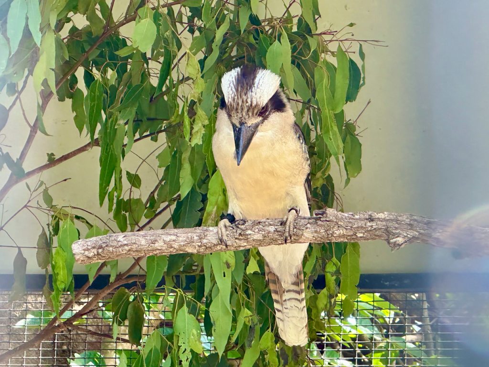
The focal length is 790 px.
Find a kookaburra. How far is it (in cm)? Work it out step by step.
Position in the image: (267, 181)
Endpoints: (245, 65), (298, 343)
Size in pixels = √((298 - 245)² + (343 - 65)²) = 283 px
Actual size ≈ 39.5 cm
Distance from the camera = focal length × actual size / size in pixels = 790 × 39.5 / 283 = 110.3 cm
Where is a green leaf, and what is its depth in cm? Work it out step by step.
Position in the image: (327, 114)
Endpoints: (318, 66), (336, 157)
Size in pixels = √((336 - 318)² + (157 - 66)²) = 93 px
Actual size ≈ 12.1 cm
Distance from the camera = focal length × actual size / size in pixels = 790 × 12.1 / 93 = 102.8 cm
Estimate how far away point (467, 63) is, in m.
1.202
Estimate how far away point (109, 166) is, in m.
1.064
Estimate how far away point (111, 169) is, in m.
1.065
